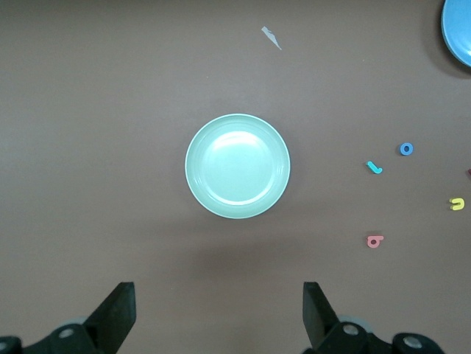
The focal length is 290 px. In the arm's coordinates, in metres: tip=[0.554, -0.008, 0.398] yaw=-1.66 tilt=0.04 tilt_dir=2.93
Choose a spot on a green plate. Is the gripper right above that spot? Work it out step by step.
Green plate: pixel (238, 156)
Going straight down, the gripper lands at: (233, 186)
Error right in the picture ≈ 0.010 m
Error up in the picture ≈ 0.059 m
Picture right, in the arm's axes = (cos(yaw), sin(yaw)) = (cos(-1.66), sin(-1.66)) = (-0.089, -0.996)
Picture up, in the arm's axes = (-sin(yaw), cos(yaw)) = (0.996, -0.089)
Move = error right * picture right + error up * picture up = 0.010 * (-0.089, -0.996) + 0.059 * (0.996, -0.089) = (0.058, -0.015) m
New position = tip + move = (0.554, -0.008) + (0.058, -0.015) = (0.612, -0.023) m
Length of the move = sqrt(0.058^2 + (-0.015)^2) = 0.060 m
Lined up (within 0.02 m)? 0.060 >= 0.02, so no
